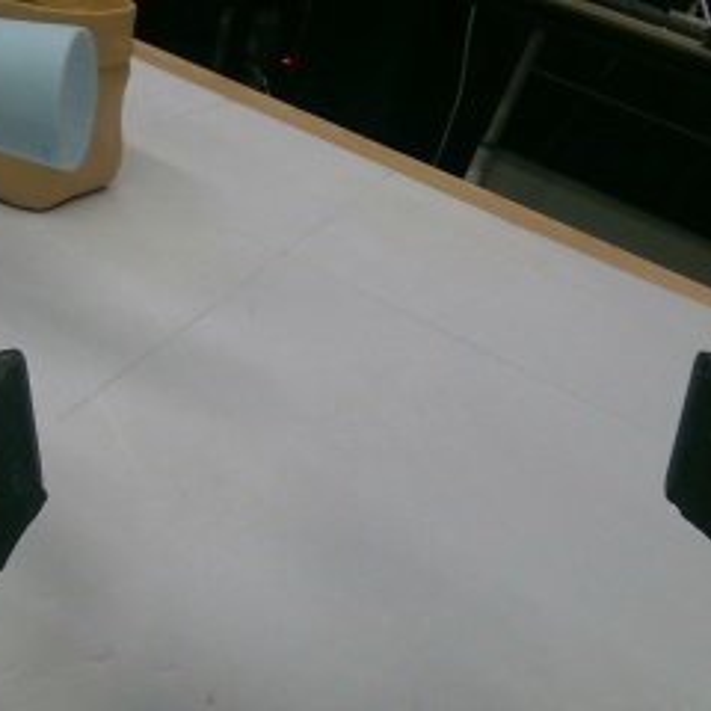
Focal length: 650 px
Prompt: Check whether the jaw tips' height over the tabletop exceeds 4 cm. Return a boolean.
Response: True.

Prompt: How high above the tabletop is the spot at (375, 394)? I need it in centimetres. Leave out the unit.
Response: 0.0

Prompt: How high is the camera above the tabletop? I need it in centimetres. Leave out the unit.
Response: 13.4

